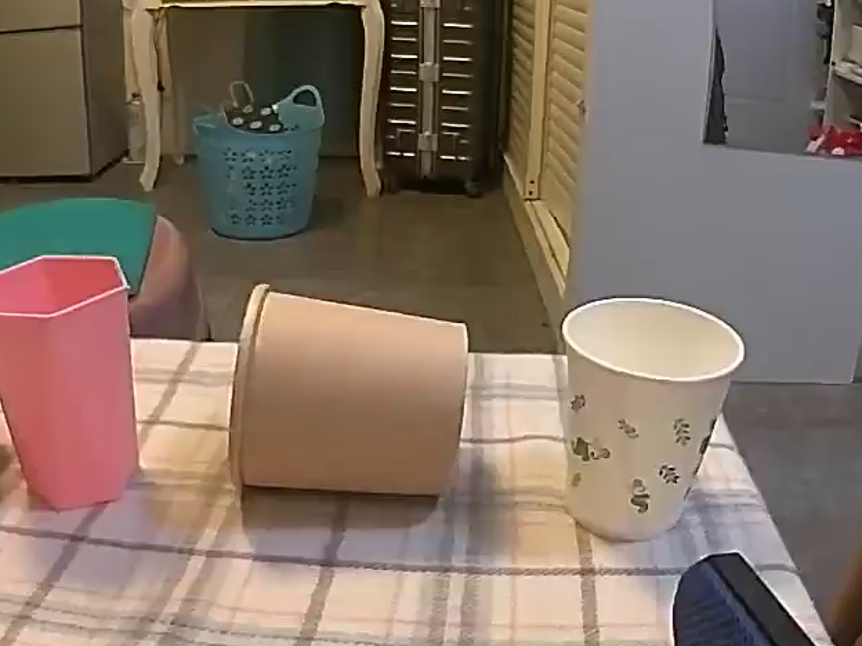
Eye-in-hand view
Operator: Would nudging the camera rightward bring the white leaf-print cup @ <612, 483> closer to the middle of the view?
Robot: yes
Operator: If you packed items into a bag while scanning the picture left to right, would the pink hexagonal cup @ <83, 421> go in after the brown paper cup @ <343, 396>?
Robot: no
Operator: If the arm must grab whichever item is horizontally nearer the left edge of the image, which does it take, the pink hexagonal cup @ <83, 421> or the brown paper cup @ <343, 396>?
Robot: the pink hexagonal cup
